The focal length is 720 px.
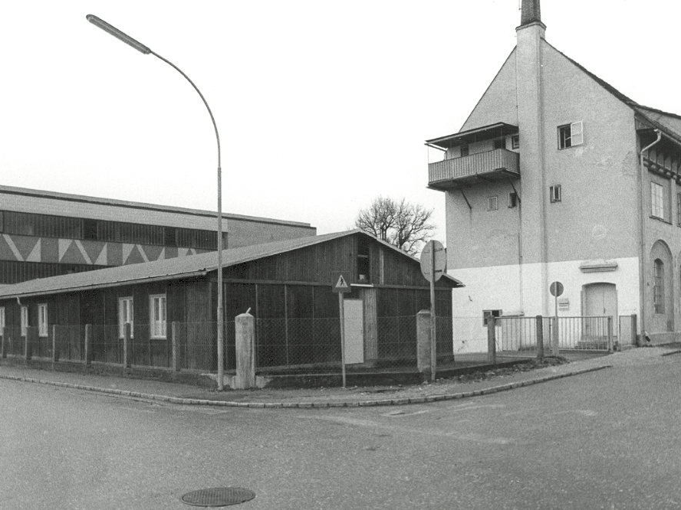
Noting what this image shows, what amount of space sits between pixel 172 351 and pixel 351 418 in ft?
31.0

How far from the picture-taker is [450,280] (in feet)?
84.6

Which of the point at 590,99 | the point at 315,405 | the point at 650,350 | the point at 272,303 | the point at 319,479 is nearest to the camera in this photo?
the point at 319,479

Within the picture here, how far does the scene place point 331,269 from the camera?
2245cm

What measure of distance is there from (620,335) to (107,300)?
19.4m

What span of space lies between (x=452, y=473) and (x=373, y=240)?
54.4 feet

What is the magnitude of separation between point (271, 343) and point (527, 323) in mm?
13393

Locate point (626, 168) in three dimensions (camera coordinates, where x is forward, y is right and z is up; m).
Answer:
(29.49, 11.74, 3.54)

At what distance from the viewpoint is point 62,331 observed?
90.5 feet

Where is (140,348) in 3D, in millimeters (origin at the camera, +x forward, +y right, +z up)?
(22644, -6228, -2906)

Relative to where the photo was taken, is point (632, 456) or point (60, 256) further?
point (60, 256)

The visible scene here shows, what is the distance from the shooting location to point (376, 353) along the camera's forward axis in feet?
75.0

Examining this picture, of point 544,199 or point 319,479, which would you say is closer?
point 319,479

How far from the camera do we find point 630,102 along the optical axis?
101 ft

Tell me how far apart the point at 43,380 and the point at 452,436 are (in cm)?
1632

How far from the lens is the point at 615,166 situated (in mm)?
29835

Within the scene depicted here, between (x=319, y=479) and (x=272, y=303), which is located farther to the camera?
(x=272, y=303)

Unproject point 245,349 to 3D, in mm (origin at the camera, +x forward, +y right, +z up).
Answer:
(17919, -2361, -2344)

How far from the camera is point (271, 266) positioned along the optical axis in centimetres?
2079

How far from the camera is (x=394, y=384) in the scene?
57.6ft

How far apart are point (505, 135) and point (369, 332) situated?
15425mm

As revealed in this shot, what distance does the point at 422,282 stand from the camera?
25.5 metres

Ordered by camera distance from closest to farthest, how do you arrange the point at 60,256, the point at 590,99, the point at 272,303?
the point at 272,303 → the point at 590,99 → the point at 60,256
